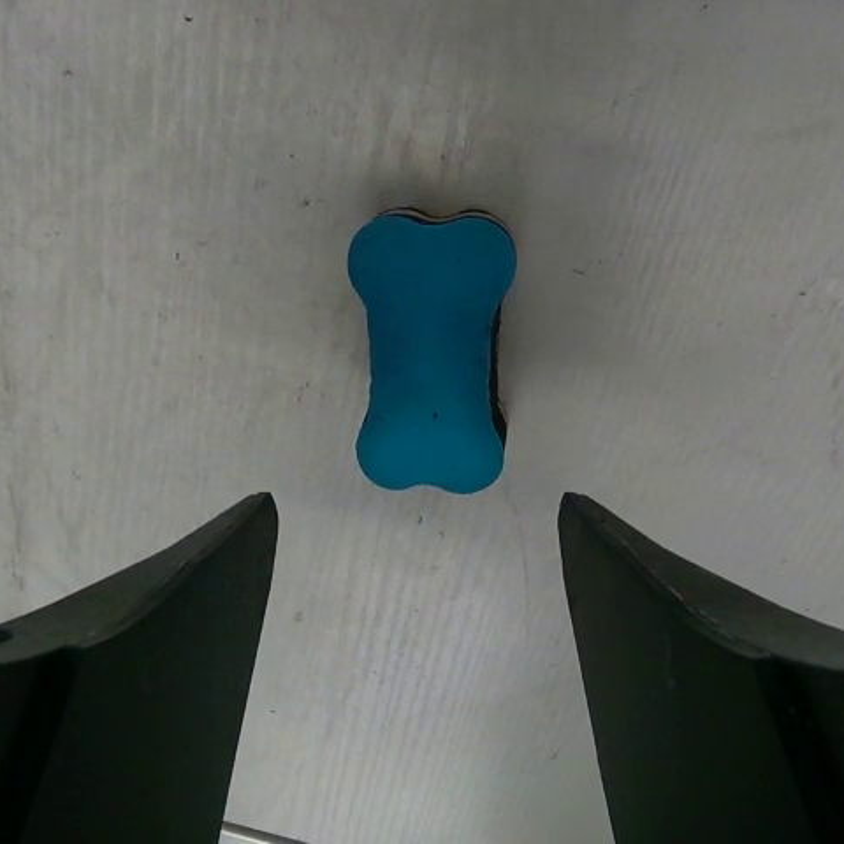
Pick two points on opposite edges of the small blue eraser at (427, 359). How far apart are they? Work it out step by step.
Real size ≈ 6.8 cm
Endpoints: (421, 484), (434, 219)
Size in the image = √((434 − 421)² + (484 − 219)²) = 265 px
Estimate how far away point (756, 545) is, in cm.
20.4
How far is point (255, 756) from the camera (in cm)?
27.0
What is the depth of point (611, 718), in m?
0.111
